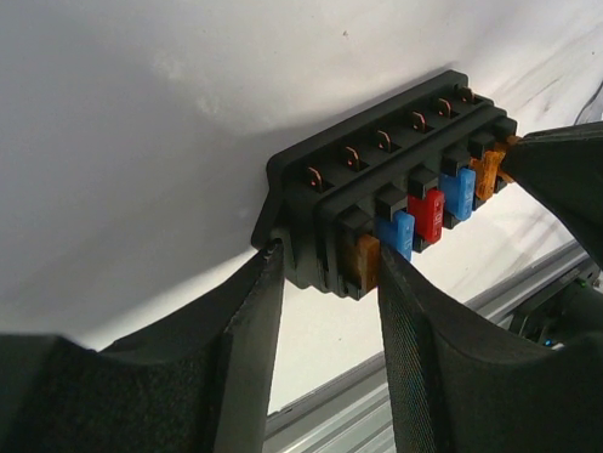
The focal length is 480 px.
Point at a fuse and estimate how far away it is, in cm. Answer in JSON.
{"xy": [428, 211], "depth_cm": 15.6}
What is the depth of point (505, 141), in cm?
17.7
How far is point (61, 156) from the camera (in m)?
0.105
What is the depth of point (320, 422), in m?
0.242
